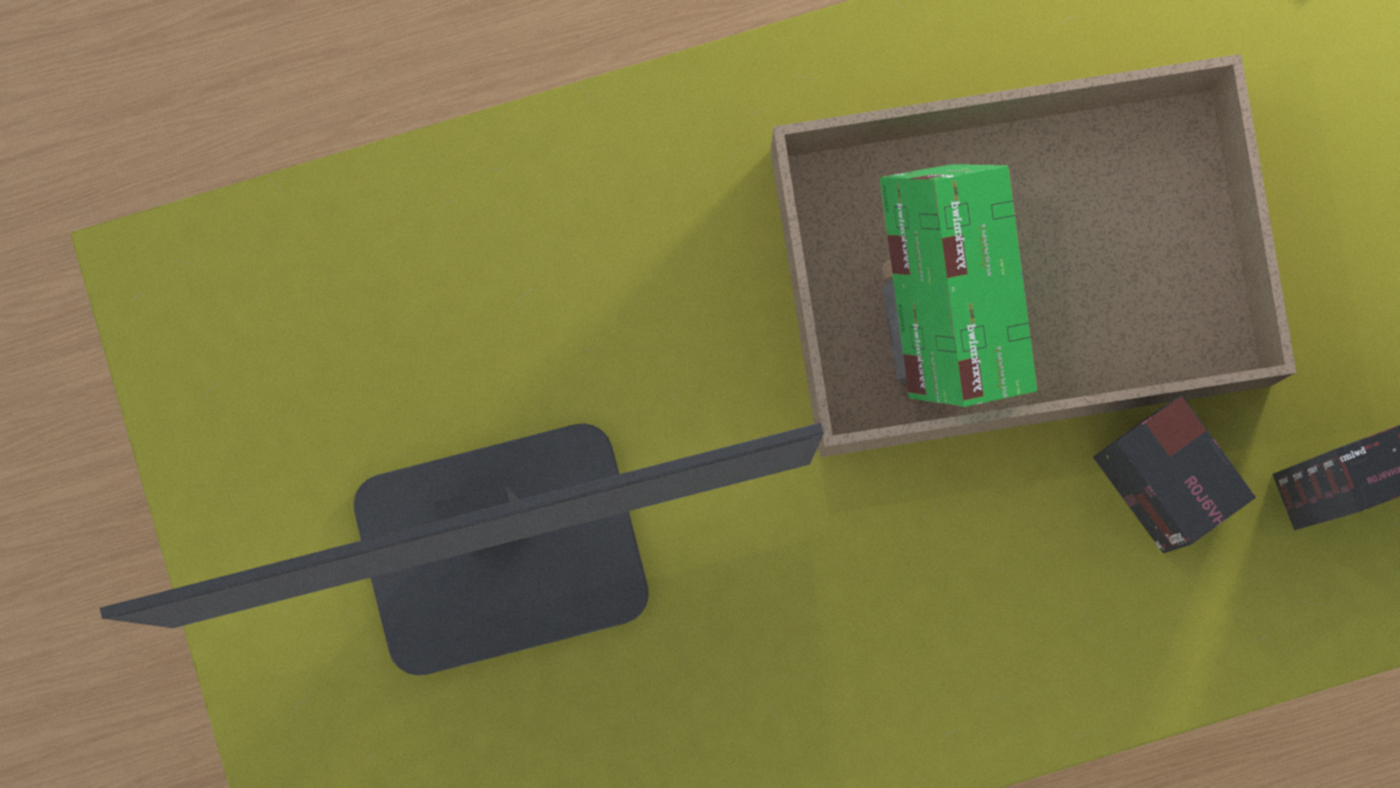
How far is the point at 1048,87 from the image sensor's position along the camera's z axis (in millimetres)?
2740

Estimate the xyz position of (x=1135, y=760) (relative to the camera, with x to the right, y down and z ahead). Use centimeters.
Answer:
(44.3, 37.2, 347.3)

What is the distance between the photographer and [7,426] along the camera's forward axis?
3504 millimetres

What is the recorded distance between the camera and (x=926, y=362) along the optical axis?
271.5cm

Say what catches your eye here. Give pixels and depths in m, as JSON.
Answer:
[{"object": "box", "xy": [958, 284], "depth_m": 2.662}]

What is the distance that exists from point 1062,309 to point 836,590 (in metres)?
0.300

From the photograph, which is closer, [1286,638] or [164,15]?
[1286,638]

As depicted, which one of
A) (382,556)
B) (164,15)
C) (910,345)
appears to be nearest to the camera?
(382,556)

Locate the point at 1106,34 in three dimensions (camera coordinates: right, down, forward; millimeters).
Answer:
(341, -301, 2865)

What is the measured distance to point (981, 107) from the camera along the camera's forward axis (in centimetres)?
275.7

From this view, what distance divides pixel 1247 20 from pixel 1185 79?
123mm

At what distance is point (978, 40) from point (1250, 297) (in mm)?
312

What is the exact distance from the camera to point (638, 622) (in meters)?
2.822

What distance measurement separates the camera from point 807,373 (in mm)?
2815

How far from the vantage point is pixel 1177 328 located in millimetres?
2840

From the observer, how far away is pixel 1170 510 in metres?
2.665

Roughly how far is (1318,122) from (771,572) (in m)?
0.593

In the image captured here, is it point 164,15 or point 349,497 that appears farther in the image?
point 164,15
